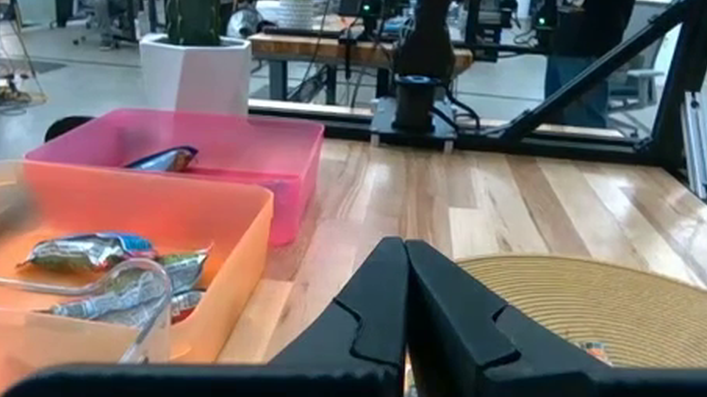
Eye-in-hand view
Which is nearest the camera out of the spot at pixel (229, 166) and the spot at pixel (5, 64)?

That would be the spot at pixel (229, 166).

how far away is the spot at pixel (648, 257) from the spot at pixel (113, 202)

About 49.9 centimeters apart.

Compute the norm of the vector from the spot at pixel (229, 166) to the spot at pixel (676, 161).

About 61.4 centimeters, straight-line.

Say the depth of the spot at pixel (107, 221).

45.7 centimeters or so.

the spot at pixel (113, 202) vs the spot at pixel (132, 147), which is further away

Probably the spot at pixel (132, 147).

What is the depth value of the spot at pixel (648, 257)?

Maybe 48.2 centimeters.

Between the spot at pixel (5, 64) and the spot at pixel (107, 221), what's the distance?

About 436.8 centimeters.

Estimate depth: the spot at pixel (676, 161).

Maybe 69.9 centimeters.

